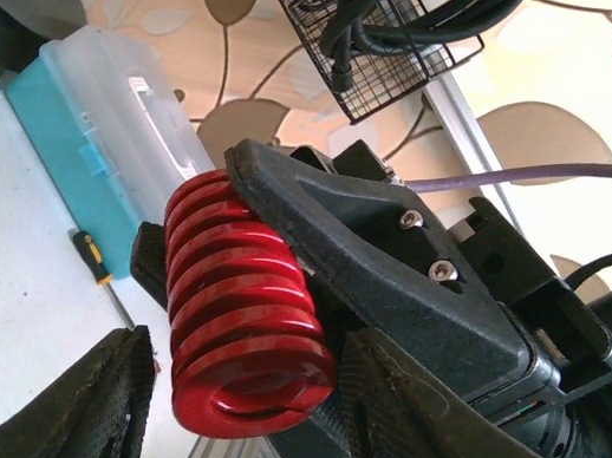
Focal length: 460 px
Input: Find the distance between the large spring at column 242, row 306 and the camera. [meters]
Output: Around 0.084 m.
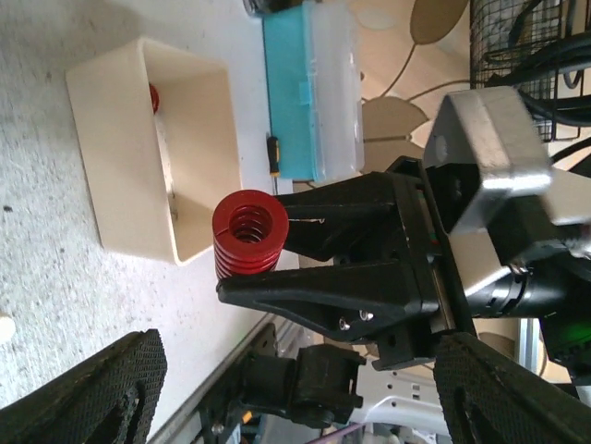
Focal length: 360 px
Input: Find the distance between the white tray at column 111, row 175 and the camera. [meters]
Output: Around 0.244 m.
